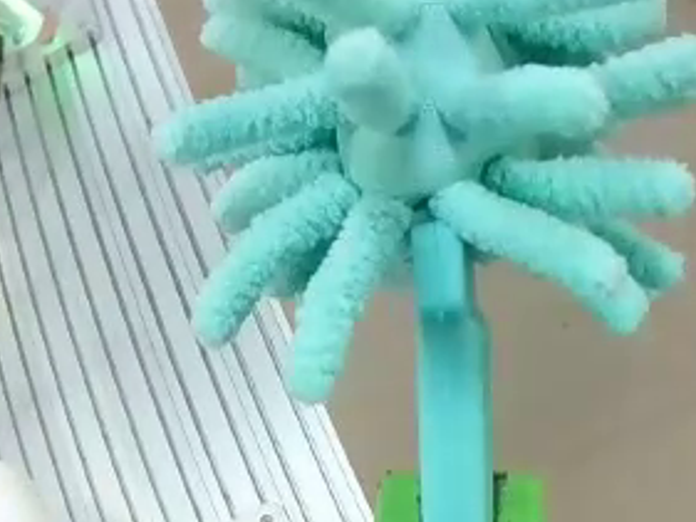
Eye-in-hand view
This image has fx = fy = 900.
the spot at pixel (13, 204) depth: 93.7 cm.
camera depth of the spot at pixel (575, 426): 58.0 cm.
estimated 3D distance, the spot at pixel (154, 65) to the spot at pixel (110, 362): 32.9 cm.
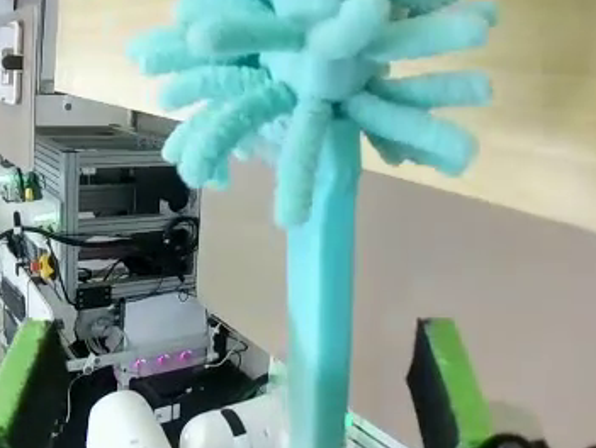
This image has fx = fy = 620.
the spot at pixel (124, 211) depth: 245.3 cm.
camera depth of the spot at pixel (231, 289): 102.9 cm.
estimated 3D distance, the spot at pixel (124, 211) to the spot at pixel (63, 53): 189.8 cm.
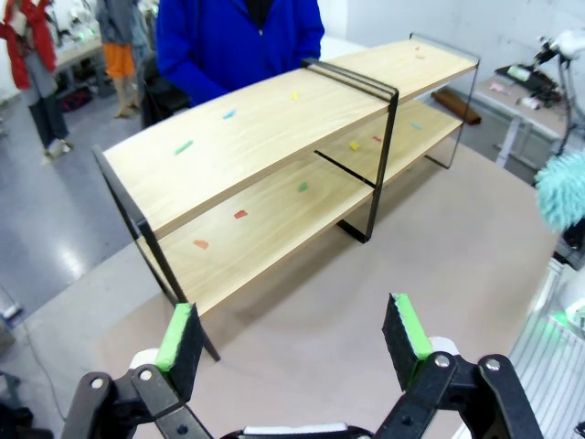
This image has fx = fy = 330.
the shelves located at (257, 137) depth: 41.3 cm.
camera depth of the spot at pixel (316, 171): 65.4 cm.
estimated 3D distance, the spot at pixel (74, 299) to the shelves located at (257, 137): 174.1 cm.
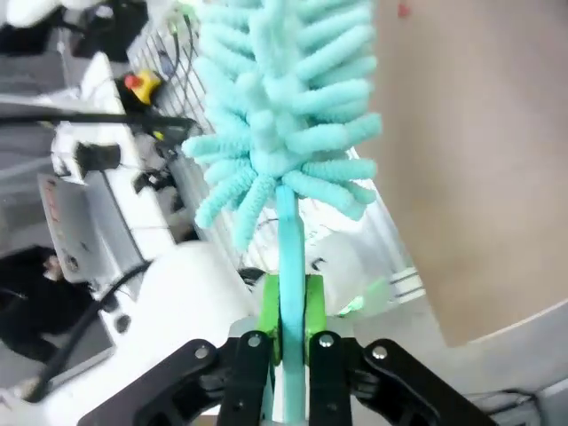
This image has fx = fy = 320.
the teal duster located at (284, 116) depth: 11.0 cm.
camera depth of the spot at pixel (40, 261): 124.0 cm.
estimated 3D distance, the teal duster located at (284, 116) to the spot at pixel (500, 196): 36.9 cm.
